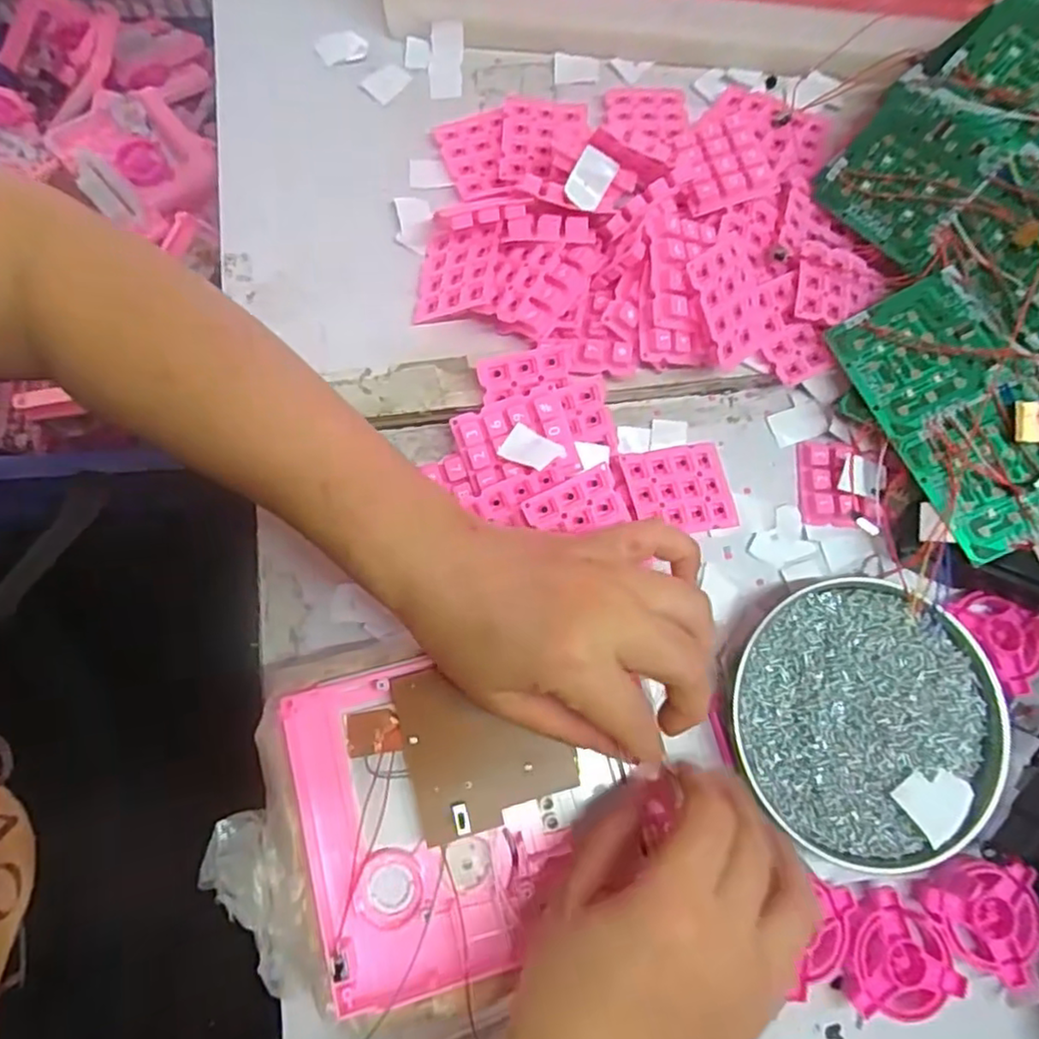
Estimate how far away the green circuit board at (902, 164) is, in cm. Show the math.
Edges: (998, 110), (884, 256)
True size ≈ 10.3 cm
Size in pixels = sqrt((998 - 884)^2 + (256 - 110)^2) = 185 px
Focal length ≈ 660 px
Depth = focal length * true size / size in pixels = 660 * 10.3 / 185 = 36.7 cm
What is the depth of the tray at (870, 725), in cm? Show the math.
Edges: (870, 578), (870, 876)
True size ≈ 15.1 cm
Size in pixels = 876 - 578 = 298 px
Depth = focal length * true size / size in pixels = 660 * 15.1 / 298 = 33.4 cm
